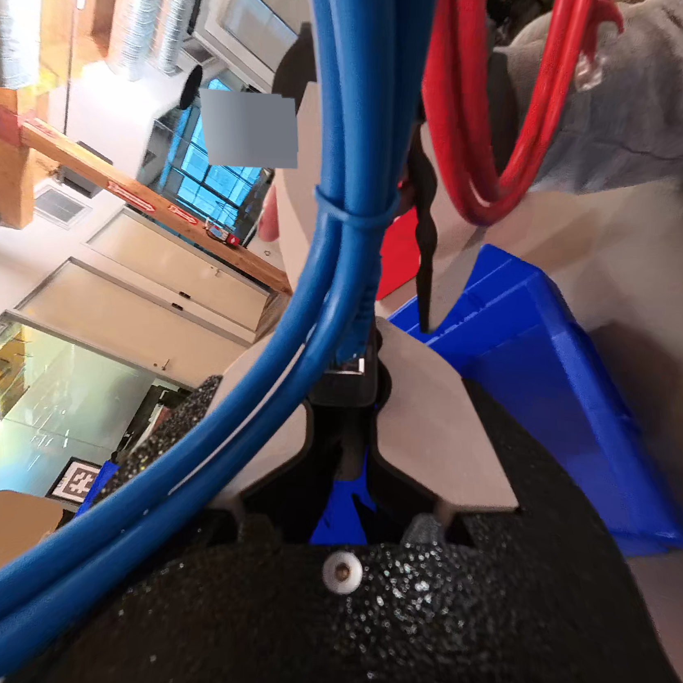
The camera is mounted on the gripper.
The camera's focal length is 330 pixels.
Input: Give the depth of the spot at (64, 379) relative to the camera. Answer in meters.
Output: 3.334 m or so.
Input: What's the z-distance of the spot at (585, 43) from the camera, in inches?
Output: The spot at (585, 43) sits about 5.4 in away.
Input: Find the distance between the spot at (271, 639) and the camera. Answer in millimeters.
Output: About 43 mm.
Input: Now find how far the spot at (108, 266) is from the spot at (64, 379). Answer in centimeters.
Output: I'd say 152.5 cm.
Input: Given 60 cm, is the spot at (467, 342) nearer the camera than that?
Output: yes
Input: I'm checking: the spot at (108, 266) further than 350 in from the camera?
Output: no
